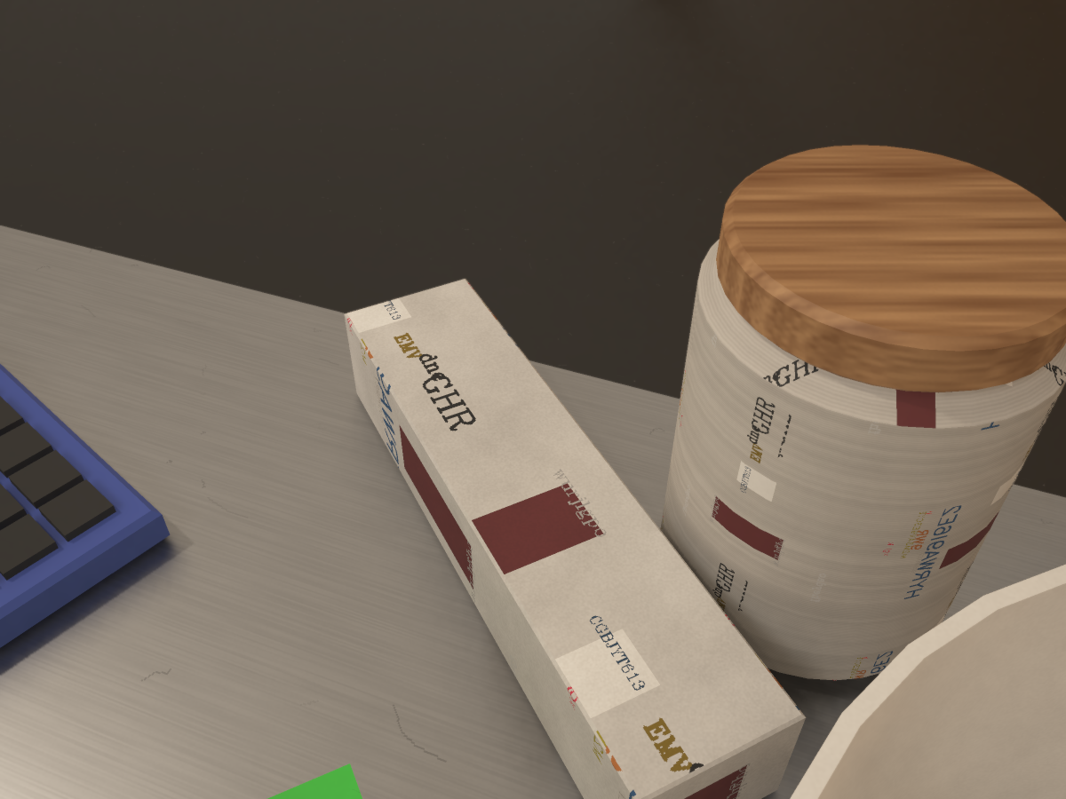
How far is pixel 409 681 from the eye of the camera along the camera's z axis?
0.274 m

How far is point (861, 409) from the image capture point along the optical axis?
203 millimetres

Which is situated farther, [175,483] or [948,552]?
[175,483]

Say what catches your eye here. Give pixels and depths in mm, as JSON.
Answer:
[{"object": "jar", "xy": [861, 396], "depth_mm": 204}]

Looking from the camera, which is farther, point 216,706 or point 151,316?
point 151,316

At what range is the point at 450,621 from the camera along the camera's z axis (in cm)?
28.9

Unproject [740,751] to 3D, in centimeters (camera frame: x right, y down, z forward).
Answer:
(4.7, 7.9, 22.0)

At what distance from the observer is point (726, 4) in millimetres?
2912

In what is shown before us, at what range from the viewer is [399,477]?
0.330 m

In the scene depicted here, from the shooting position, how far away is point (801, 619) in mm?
252

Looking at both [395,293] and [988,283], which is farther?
[395,293]

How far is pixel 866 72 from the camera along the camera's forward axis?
2.583 meters

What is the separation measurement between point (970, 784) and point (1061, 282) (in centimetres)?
10.9

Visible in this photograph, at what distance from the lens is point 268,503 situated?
0.321m

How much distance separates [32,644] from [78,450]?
0.066 meters

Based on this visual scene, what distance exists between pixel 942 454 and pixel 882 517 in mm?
22

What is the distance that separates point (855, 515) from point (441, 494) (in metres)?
0.120

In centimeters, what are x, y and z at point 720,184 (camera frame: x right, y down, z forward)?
(41.7, -47.9, 216.5)
